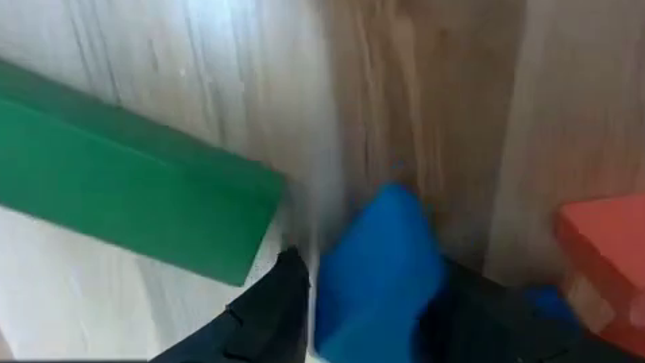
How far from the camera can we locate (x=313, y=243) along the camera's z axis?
109 mm

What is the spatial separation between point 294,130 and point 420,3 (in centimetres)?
3.6

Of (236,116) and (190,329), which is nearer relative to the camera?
(236,116)

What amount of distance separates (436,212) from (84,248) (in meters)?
0.089

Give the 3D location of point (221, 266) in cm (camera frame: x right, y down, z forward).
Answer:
(-2.2, 1.9, 9.6)

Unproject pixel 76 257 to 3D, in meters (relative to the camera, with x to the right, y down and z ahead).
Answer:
(-0.063, 0.019, 0.111)

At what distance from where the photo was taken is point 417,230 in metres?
0.091

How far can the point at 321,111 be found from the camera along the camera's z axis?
96 millimetres

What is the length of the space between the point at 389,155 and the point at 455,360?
1.78 inches

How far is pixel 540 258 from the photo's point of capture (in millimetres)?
111

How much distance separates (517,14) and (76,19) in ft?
0.288

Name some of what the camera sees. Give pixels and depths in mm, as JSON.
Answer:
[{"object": "green bar", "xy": [77, 155], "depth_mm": 85}, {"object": "small blue block", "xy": [370, 296], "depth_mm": 87}]

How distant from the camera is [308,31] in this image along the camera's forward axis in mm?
89

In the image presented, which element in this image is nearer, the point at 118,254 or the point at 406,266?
the point at 406,266

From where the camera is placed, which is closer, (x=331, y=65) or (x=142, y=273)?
(x=331, y=65)

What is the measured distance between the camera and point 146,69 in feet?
0.302

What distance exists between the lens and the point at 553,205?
0.105 meters

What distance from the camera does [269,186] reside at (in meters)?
0.094
